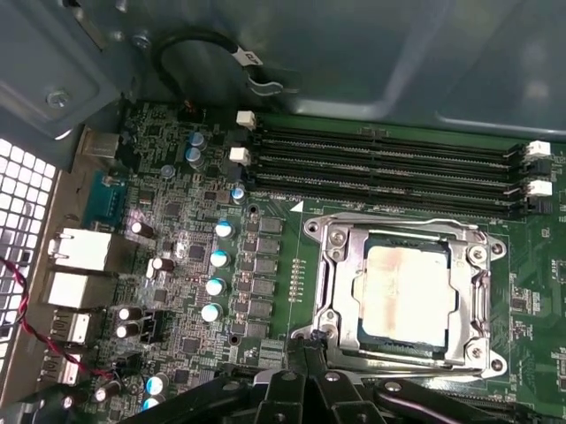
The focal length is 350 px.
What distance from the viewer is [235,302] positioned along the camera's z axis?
0.175m

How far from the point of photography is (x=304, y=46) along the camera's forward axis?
14.9 cm

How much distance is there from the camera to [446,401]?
0.090 meters

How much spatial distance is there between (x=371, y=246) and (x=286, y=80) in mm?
93

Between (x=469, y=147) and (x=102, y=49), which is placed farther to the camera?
(x=469, y=147)

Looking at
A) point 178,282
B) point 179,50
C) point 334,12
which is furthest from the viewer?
point 178,282

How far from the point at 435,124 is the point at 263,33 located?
10.6 centimetres

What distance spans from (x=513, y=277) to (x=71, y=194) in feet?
0.724

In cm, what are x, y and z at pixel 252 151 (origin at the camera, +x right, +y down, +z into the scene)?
(-1.5, -3.3, 17.9)

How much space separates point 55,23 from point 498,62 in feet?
0.534

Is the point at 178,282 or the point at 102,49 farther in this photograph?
the point at 178,282

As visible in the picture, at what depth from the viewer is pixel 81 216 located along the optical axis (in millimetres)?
174

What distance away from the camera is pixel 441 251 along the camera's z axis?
0.567ft

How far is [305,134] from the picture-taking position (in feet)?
0.630

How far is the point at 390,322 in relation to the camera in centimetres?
16.5

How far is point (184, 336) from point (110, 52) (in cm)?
13.2

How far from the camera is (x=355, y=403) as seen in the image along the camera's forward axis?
0.084 m

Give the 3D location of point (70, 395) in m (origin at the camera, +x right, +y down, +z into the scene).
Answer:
(-0.098, 0.083, 0.160)

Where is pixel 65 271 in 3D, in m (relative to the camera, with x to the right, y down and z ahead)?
(-0.097, 0.025, 0.156)

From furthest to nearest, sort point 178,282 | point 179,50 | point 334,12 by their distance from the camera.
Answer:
point 178,282 → point 179,50 → point 334,12

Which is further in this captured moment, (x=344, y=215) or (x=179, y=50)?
(x=344, y=215)

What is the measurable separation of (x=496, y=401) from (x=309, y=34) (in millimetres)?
185

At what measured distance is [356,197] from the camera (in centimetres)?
18.5
